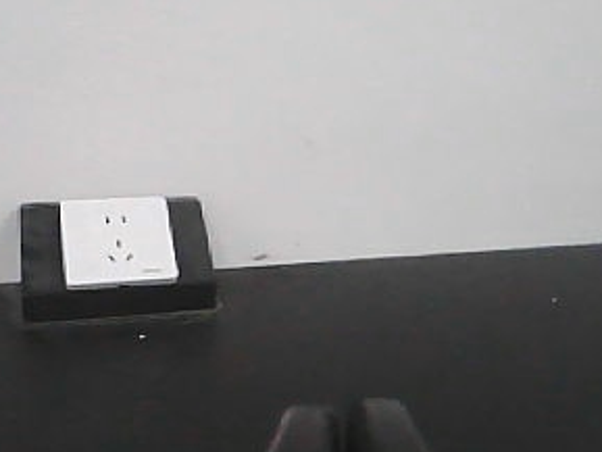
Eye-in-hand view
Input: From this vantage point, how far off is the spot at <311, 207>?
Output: 904 millimeters
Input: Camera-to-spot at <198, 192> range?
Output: 873 millimeters
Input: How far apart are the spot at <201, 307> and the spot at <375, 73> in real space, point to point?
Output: 250 millimeters
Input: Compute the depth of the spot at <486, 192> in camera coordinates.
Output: 944 millimeters
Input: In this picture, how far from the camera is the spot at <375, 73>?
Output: 877 millimeters
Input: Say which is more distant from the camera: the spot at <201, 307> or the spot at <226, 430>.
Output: the spot at <201, 307>
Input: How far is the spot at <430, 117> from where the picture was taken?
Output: 904 millimeters
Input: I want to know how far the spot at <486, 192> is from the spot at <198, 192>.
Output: 267 millimeters
